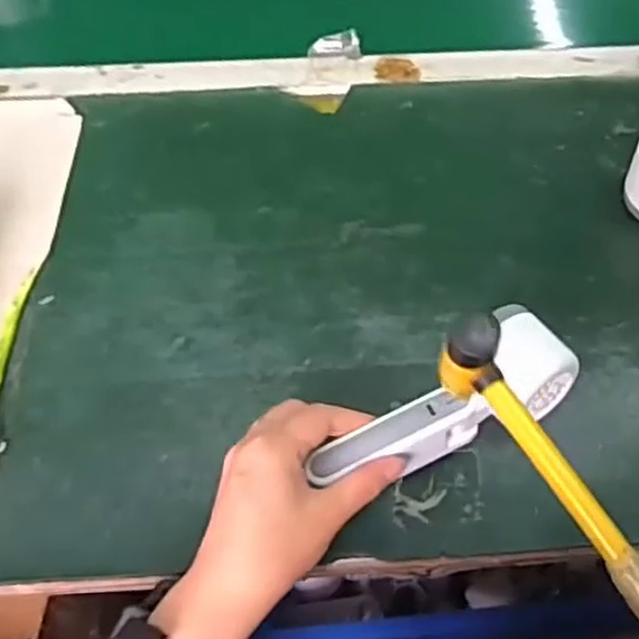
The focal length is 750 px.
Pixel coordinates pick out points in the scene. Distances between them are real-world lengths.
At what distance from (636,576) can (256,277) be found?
0.339m

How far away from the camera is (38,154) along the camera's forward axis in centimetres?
64.7

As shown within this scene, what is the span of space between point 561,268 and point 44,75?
466 mm

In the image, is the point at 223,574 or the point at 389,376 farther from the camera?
the point at 389,376

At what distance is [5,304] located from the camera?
21.96 inches

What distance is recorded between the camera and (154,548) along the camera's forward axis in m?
0.451

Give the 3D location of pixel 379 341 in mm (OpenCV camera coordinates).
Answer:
(41, 15, 505)

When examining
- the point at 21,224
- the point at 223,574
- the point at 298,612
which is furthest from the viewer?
the point at 298,612

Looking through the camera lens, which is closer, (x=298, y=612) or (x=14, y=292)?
(x=14, y=292)

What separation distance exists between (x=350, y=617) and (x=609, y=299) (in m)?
0.468

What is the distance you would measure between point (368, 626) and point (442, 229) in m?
0.434

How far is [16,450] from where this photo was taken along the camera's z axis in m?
0.490

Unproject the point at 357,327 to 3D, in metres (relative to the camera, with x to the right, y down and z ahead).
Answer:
(0.027, 0.007, 0.515)

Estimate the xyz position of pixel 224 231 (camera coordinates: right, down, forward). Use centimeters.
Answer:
(-6.6, -6.2, 58.2)

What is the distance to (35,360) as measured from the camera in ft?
1.733

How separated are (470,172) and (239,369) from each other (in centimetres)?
23.5

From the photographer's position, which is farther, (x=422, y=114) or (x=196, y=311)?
(x=422, y=114)

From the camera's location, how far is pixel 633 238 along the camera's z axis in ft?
1.716

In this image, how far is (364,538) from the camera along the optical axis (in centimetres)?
42.0

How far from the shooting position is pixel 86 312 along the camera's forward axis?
1.802 feet

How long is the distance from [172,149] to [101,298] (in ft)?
0.481

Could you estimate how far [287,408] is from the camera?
41.6cm

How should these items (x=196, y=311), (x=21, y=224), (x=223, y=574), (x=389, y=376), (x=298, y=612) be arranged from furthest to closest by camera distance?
(x=298, y=612), (x=21, y=224), (x=196, y=311), (x=389, y=376), (x=223, y=574)
